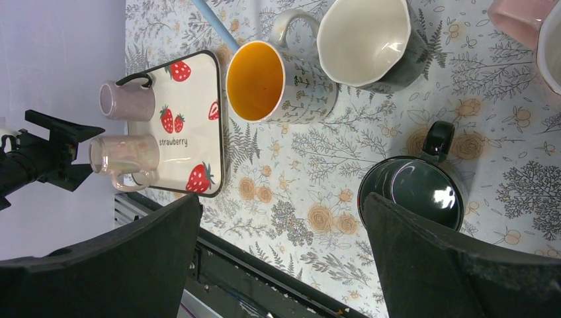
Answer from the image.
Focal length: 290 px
### Can you tell me which way the gripper should slide sideways to line up with the handle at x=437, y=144?
Right.

### If I nudge the gripper to the left, will it move toward the mug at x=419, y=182?
No.

### Would a 0.06 metres advance of the gripper push its fingertips past the spot where they're even with the mug?
No.

